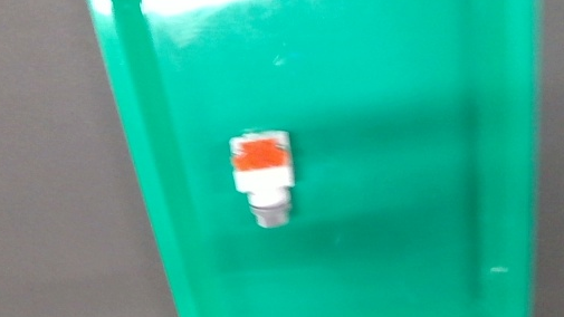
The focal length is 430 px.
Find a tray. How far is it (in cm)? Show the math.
Pixel: (403, 127)
Endpoints: (131, 155), (535, 155)
Span in the image = 535 − 131 = 404 px
Actual span ≈ 26.4 cm
Distance from the camera = focal length × actual span ÷ span in the image = 430 × 26.4 ÷ 404 = 28.1 cm
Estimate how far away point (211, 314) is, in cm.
34.9
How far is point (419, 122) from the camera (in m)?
0.302
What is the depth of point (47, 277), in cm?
35.6
